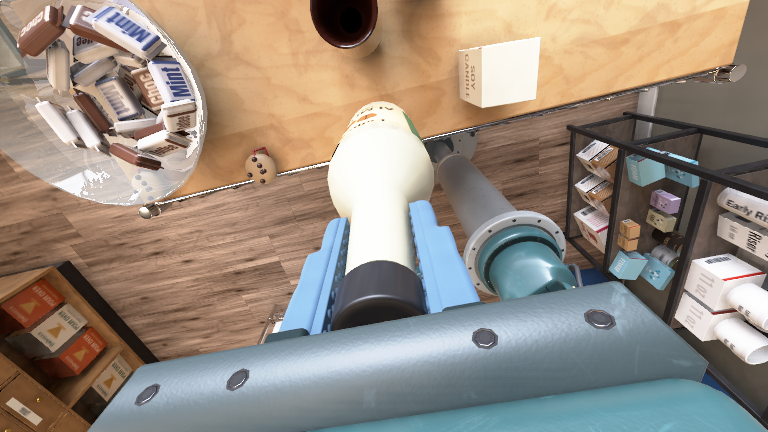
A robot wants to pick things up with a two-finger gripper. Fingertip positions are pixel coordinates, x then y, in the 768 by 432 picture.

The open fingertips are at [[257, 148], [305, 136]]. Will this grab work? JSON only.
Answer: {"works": false, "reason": "finger_hits_object"}

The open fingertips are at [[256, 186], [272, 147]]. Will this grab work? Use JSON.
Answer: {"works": true}

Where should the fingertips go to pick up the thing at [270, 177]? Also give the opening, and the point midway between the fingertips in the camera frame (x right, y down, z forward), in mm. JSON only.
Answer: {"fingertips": [[244, 148], [279, 183]], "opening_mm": 70, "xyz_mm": [-185, -76, 451]}

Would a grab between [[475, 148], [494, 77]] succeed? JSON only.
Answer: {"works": false, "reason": "finger_hits_object"}

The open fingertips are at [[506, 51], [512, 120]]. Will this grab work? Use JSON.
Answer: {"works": false, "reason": "finger_hits_object"}

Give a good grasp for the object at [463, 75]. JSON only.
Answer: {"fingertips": [[498, 113], [499, 28]]}

